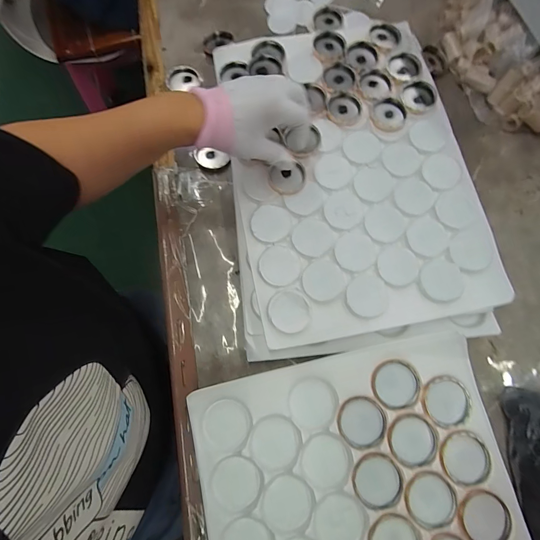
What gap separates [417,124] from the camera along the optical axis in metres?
0.44

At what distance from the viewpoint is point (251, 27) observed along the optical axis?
52.1 cm

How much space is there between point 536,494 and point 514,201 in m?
0.35

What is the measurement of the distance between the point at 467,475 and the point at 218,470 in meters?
0.25

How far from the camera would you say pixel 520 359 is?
39.5 cm

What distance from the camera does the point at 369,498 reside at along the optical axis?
327mm

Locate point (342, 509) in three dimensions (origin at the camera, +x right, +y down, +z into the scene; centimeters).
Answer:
(7.3, 24.1, 32.6)

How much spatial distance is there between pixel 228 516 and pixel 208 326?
196 millimetres

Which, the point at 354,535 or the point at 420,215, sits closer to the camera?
the point at 354,535

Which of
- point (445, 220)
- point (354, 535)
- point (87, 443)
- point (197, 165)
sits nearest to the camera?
point (87, 443)

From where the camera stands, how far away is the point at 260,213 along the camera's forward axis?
41.1 cm

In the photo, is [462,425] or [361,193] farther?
[361,193]

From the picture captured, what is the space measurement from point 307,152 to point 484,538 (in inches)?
18.26

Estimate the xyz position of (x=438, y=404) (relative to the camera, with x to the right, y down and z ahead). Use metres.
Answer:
(0.180, 0.143, 0.345)

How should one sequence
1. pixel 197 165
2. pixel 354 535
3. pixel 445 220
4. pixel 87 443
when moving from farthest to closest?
1. pixel 197 165
2. pixel 445 220
3. pixel 354 535
4. pixel 87 443

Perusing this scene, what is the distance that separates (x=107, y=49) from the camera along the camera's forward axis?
77.6cm

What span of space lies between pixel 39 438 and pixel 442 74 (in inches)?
25.37

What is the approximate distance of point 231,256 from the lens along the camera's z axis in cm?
42.4

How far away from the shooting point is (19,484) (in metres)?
0.18

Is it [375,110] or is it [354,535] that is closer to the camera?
[354,535]

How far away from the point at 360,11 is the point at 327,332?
1.728 feet

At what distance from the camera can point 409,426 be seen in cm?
34.2

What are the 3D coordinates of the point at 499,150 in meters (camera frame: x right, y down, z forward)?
(0.331, -0.172, 0.468)
